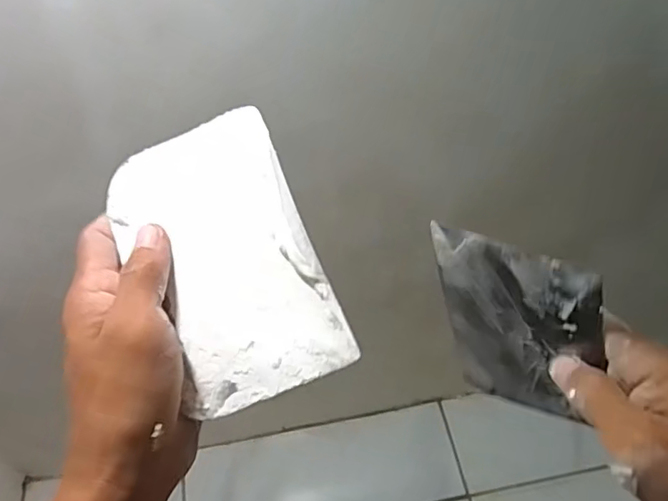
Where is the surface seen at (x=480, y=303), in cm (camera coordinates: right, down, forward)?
(8.4, 3.1, 32.1)

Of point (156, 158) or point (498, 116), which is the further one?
point (498, 116)

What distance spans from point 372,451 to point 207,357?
2.016 feet

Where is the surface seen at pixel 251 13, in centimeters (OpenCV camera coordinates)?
(-6.0, -17.3, 40.7)

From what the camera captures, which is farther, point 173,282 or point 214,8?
point 214,8

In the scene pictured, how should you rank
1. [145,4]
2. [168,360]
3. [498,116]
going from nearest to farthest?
[168,360] → [145,4] → [498,116]

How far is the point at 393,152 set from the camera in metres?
0.537

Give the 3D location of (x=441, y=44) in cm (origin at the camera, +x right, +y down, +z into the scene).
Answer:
(9.3, -17.9, 48.4)

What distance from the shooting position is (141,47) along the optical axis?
39.3 centimetres

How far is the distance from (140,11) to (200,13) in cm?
4.1

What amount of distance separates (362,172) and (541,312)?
28.0 centimetres

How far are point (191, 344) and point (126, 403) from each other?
46 mm

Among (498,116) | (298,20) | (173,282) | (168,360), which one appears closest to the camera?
(168,360)

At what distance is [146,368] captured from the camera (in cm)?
24.3

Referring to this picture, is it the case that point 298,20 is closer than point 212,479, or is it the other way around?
point 298,20

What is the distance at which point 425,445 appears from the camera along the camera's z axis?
2.710ft

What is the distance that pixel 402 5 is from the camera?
0.457 meters

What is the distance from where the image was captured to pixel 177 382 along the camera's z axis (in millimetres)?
255

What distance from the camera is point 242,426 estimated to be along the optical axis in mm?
834

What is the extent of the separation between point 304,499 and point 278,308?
0.616 meters

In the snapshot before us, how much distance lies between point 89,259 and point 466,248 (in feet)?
0.645

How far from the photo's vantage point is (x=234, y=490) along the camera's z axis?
800mm

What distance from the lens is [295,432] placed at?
837 mm
